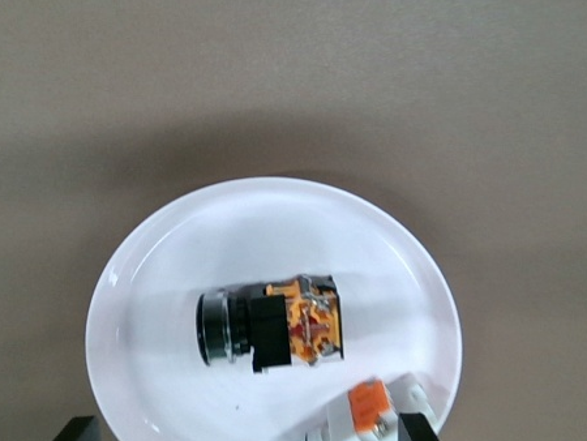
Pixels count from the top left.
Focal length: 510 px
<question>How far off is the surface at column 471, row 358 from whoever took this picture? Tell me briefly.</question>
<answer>Close to 10.5 inches.</answer>
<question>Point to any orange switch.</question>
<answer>column 270, row 325</answer>
